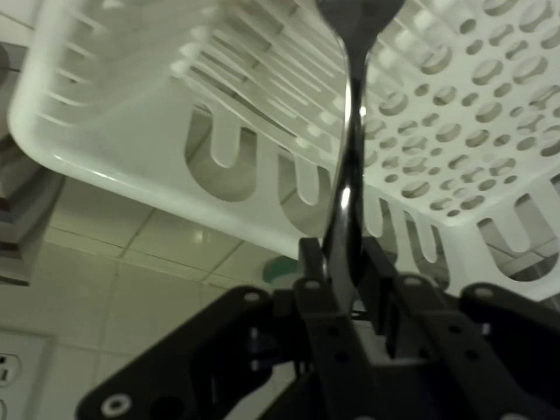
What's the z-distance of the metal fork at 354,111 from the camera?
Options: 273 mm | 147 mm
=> 147 mm
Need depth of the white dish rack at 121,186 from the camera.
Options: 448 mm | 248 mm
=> 248 mm
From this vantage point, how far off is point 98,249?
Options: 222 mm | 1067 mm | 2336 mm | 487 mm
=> 487 mm
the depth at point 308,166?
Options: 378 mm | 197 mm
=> 378 mm
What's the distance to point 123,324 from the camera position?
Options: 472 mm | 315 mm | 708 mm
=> 472 mm
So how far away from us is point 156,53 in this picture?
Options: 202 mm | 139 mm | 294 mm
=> 294 mm
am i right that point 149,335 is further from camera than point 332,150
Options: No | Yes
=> Yes
